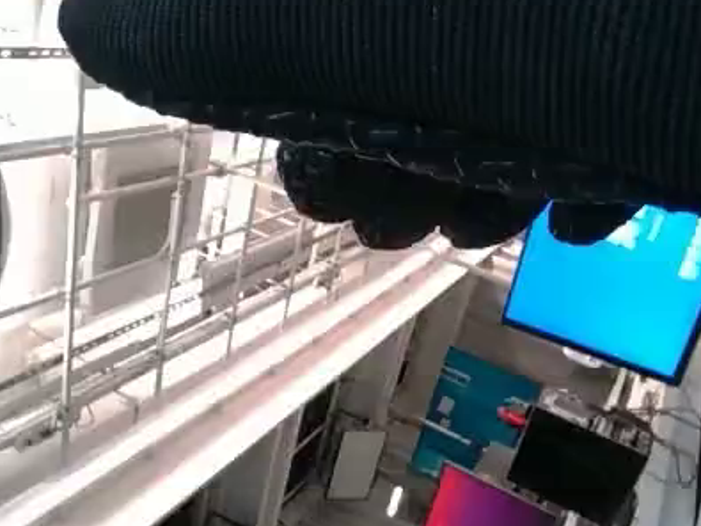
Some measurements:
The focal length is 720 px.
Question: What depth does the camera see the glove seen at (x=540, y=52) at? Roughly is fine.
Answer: 6 centimeters

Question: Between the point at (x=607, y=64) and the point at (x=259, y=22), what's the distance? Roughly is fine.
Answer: 3 centimeters

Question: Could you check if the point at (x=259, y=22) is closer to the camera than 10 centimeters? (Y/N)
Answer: Y

